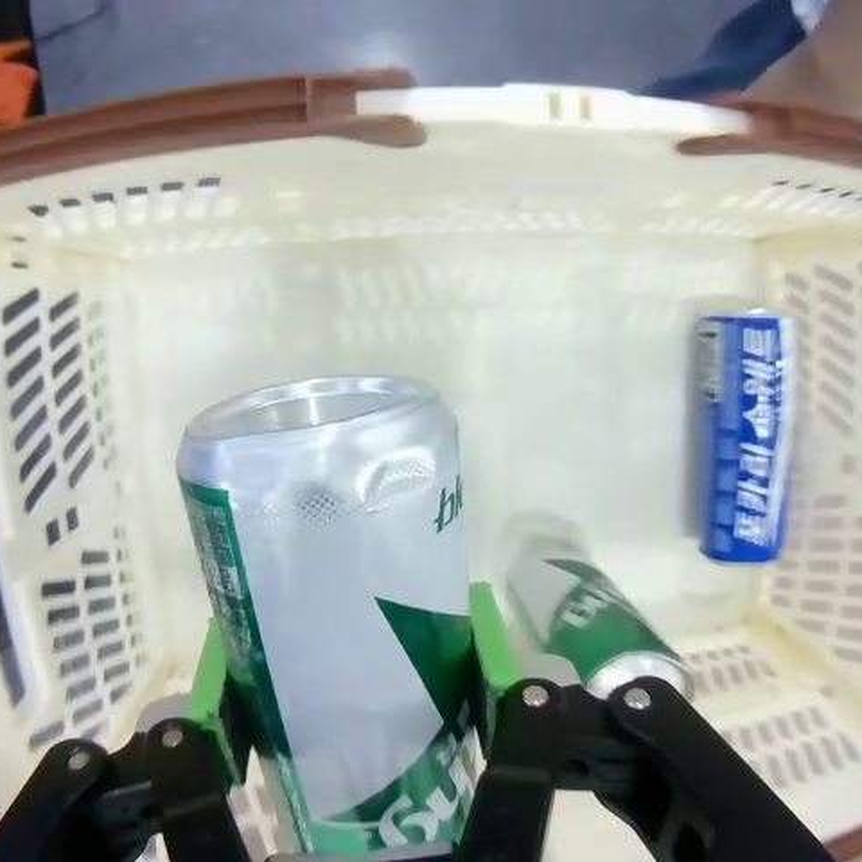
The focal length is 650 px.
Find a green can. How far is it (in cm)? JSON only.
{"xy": [336, 613], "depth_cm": 11.0}
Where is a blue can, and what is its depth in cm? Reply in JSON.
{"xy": [744, 437], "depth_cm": 28.1}
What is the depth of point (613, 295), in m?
0.32
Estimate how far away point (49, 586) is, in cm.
24.1
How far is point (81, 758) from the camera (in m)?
0.10
